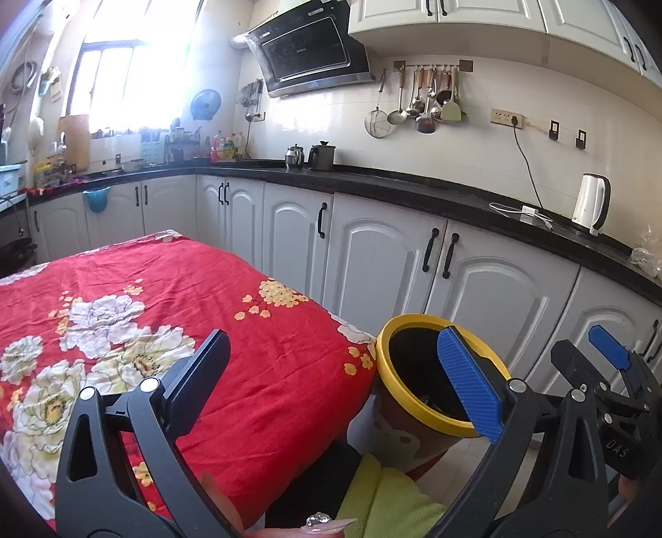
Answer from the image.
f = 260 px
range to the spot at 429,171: 114.1 centimeters
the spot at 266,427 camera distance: 20.4 centimeters
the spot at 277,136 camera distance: 174.3 centimeters
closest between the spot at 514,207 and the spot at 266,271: The spot at 514,207
